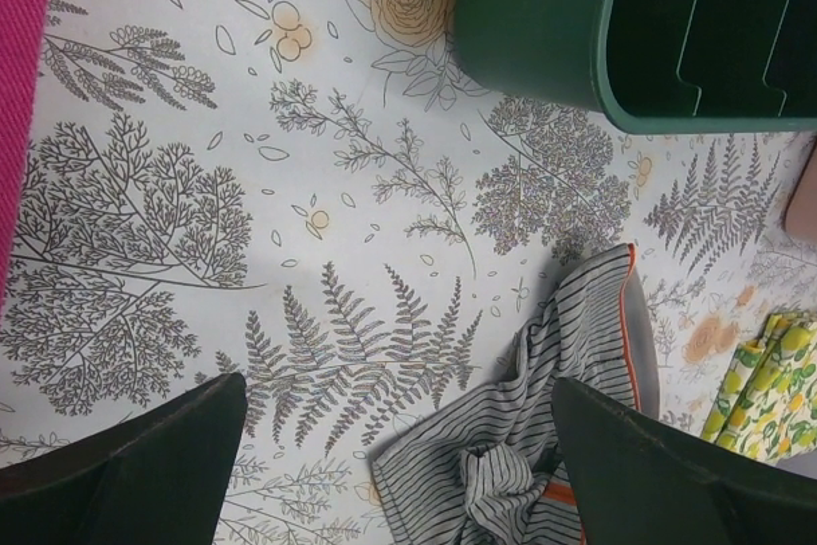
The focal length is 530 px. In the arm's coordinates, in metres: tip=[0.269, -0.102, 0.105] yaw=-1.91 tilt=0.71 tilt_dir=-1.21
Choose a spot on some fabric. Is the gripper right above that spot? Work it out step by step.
Fabric: pixel (12, 19)
Going straight down, the gripper lands at: (282, 289)
Error right in the picture ~ -0.068 m
Error up in the picture ~ 0.091 m
Picture right, in the arm's axes = (cos(yaw), sin(yaw)) = (cos(-1.91), sin(-1.91)) = (-0.333, -0.943)
Picture up, in the arm's axes = (-sin(yaw), cos(yaw)) = (0.943, -0.333)
Move = error right * picture right + error up * picture up = -0.068 * (-0.333, -0.943) + 0.091 * (0.943, -0.333) = (0.108, 0.034) m
New position = tip + move = (0.269, -0.102) + (0.108, 0.034) = (0.377, -0.068) m
Length of the move = sqrt(0.108**2 + 0.034**2) = 0.113 m
Lined up (within 0.02 m)? 0.113 >= 0.02, so no
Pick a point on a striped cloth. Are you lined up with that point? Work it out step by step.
Striped cloth: pixel (474, 489)
Going straight down, the gripper lands at: (282, 289)
Error right in the picture ~ 0.084 m
Error up in the picture ~ -0.123 m
Picture right, in the arm's axes = (cos(yaw), sin(yaw)) = (cos(-1.91), sin(-1.91)) = (-0.333, -0.943)
Picture up, in the arm's axes = (-sin(yaw), cos(yaw)) = (0.943, -0.333)
Move = error right * picture right + error up * picture up = 0.084 * (-0.333, -0.943) + (-0.123) * (0.943, -0.333) = (-0.144, -0.038) m
New position = tip + move = (0.269, -0.102) + (-0.144, -0.038) = (0.125, -0.140) m
Length of the move = sqrt((-0.144)**2 + (-0.038)**2) = 0.149 m
Lined up (within 0.02 m)? 0.149 >= 0.02, so no
